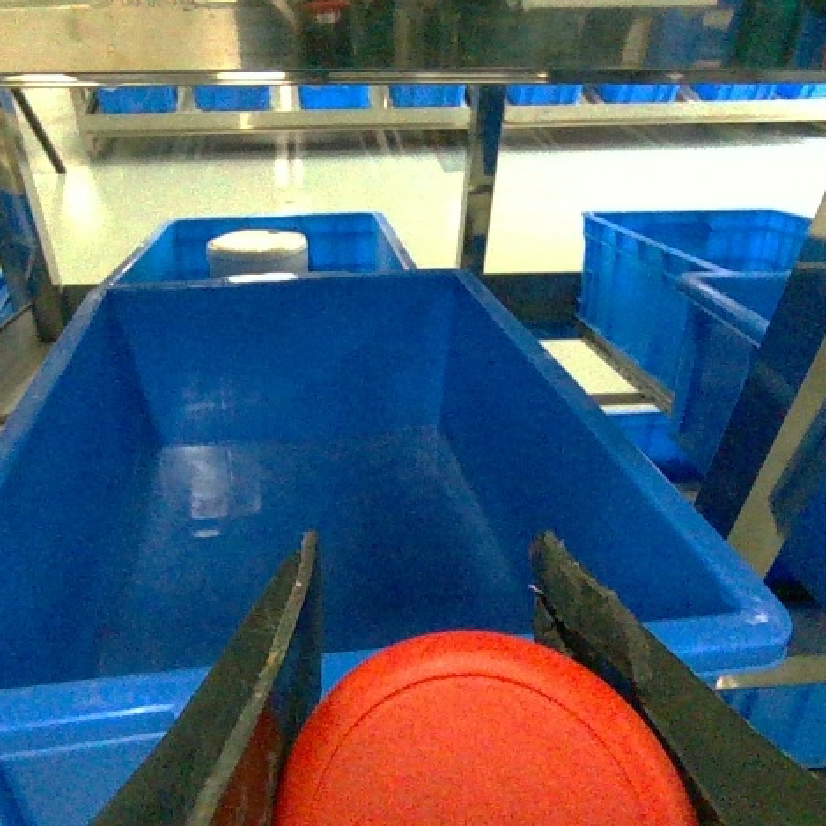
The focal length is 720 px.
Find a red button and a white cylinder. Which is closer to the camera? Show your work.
Red button: at (485, 740), depth ≈ 6.5 cm
White cylinder: at (258, 256), depth ≈ 96.7 cm
Compare the depths: 6.5 < 96.7
Closer: red button
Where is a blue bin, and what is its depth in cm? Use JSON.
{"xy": [310, 509], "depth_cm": 64.7}
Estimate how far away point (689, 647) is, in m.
0.265
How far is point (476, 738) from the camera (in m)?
0.065
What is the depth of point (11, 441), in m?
0.401
